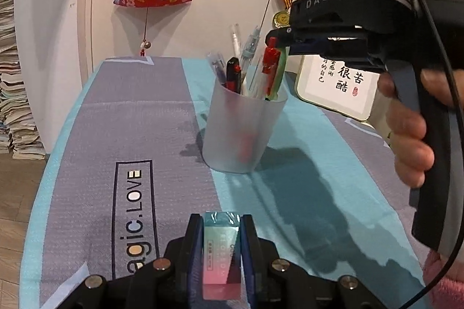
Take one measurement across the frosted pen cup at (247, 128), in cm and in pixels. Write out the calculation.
True span ≈ 6.4 cm
Edge pixels: (207, 120), (271, 133)
Span in pixels = √((271 − 207)² + (133 − 120)²) = 65 px
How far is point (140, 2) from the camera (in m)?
0.410
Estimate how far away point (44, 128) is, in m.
0.625
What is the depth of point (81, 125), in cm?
24.3
